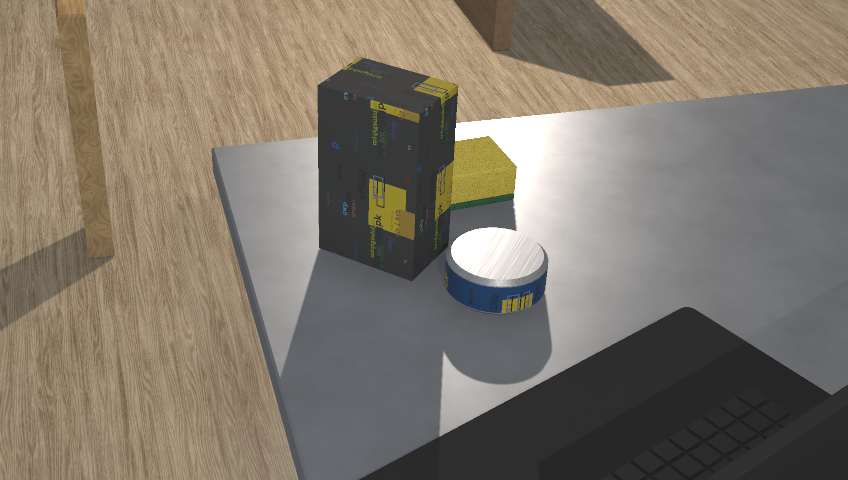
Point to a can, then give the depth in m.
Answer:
[495,271], 0.978 m

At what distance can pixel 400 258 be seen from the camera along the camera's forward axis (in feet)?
3.331

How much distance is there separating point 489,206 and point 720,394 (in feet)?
1.035

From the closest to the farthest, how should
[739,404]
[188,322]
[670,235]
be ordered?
[739,404], [670,235], [188,322]

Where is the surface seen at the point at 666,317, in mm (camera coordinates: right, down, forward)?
(195, 62, 974)

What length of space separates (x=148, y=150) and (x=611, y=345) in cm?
202.8

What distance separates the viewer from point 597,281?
1033 millimetres

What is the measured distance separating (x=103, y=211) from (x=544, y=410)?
5.446 ft

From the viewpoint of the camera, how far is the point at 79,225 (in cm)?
251.8

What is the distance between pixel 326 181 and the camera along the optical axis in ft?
3.332

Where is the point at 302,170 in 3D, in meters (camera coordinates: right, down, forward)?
(-0.117, -0.067, 1.169)

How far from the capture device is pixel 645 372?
3.001 feet

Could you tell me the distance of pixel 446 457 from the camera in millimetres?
830

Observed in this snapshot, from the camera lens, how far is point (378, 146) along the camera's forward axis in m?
0.969

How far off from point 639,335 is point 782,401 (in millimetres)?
120

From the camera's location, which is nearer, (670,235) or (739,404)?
(739,404)

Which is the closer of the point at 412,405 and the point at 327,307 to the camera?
the point at 412,405

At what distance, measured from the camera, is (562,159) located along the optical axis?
1.208 m
